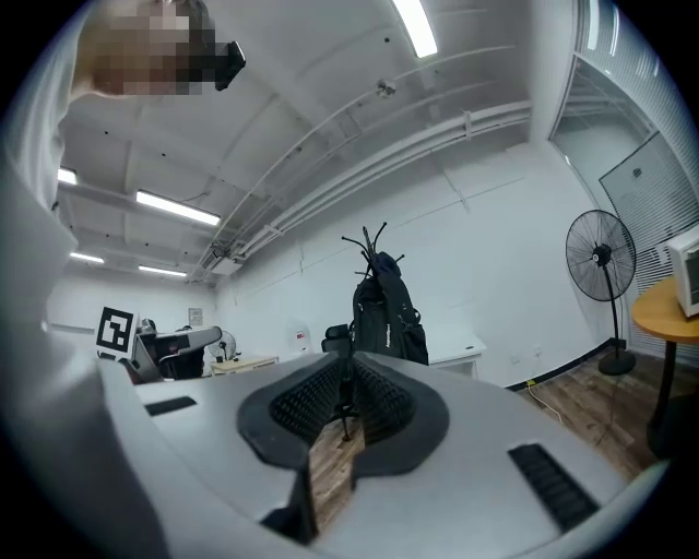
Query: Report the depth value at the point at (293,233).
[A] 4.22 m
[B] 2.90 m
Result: [B]
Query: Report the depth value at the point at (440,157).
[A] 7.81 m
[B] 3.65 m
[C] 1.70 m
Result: [C]
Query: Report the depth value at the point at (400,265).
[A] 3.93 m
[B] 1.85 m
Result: [B]
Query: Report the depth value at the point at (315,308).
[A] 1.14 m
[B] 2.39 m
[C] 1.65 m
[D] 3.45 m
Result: [B]
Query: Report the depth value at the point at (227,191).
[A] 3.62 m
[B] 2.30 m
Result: [B]
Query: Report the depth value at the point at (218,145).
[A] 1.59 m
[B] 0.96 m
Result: [A]
